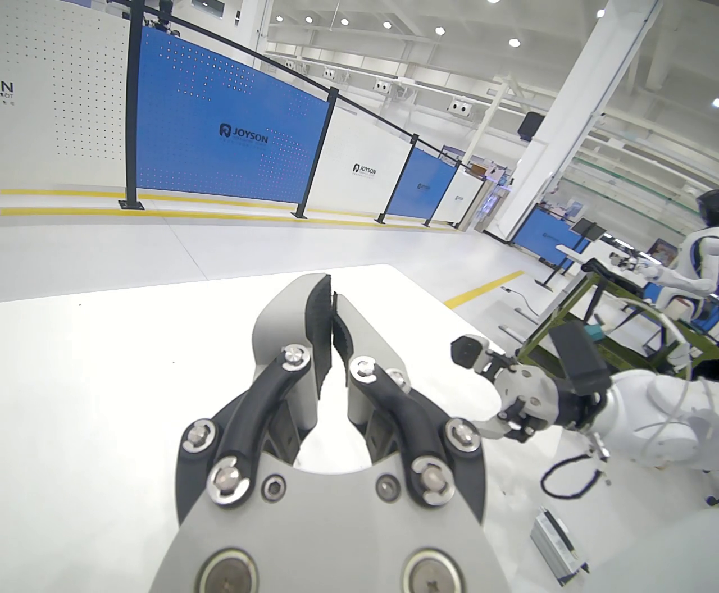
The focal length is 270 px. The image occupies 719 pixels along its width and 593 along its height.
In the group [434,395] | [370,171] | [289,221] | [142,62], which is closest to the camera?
[434,395]

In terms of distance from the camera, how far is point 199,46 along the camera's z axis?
1.47 metres

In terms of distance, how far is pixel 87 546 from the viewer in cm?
18.1

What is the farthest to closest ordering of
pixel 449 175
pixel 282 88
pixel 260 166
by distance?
pixel 449 175 > pixel 260 166 > pixel 282 88

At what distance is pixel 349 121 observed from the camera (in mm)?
2467

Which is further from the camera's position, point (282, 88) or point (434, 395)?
point (282, 88)

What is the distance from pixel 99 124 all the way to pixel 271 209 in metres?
1.33

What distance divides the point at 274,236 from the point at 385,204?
6.709 ft

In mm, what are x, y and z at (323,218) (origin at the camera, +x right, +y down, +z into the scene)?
(-180, -856, 2833)

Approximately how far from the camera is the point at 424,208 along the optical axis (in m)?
4.26

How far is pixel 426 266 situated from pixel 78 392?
9.600 ft

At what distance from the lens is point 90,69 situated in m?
1.23

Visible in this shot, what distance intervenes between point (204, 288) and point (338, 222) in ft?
8.54

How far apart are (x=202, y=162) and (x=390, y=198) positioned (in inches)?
94.37

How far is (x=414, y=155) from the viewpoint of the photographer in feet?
11.04

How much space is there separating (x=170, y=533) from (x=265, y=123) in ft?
7.89

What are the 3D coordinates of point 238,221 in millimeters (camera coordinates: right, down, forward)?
(-791, -608, 2071)

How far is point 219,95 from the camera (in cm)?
170.5

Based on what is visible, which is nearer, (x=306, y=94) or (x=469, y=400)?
(x=469, y=400)

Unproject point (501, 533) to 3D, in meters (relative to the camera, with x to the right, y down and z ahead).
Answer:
(0.197, 0.286, 0.306)

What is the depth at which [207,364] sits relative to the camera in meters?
0.35

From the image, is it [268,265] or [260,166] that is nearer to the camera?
[268,265]

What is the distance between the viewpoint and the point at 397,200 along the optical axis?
372.3 cm
